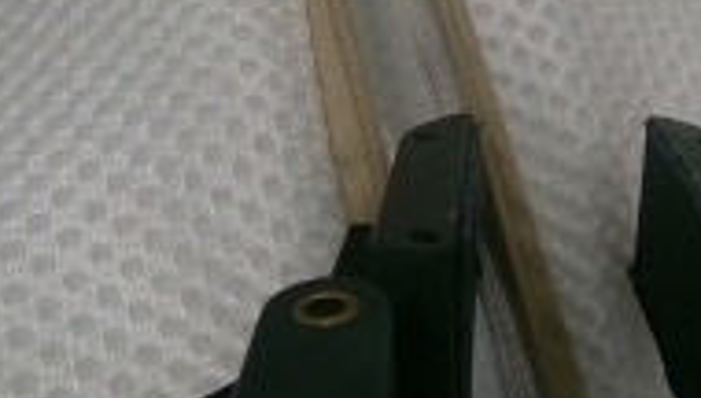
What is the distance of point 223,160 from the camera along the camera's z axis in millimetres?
100

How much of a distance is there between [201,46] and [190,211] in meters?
0.02

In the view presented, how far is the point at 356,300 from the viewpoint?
0.223 ft

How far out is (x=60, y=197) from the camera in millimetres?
100

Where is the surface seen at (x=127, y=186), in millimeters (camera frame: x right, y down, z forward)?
(-26, -2, 100)

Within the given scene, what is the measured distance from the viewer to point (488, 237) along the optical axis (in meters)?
0.09

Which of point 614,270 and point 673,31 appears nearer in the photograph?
point 614,270

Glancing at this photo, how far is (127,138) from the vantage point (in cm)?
10.2

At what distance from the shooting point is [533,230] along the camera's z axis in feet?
0.30

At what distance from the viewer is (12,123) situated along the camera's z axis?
106mm

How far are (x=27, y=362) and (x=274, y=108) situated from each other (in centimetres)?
3.9

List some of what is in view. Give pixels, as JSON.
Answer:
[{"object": "mesh laundry bag", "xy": [79, 116]}]

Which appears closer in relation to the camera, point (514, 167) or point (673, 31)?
point (514, 167)

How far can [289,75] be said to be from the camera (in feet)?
0.34

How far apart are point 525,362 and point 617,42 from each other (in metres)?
0.05

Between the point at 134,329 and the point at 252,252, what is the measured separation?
0.048 ft

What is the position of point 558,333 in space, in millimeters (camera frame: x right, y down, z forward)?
(23, 15, 88)
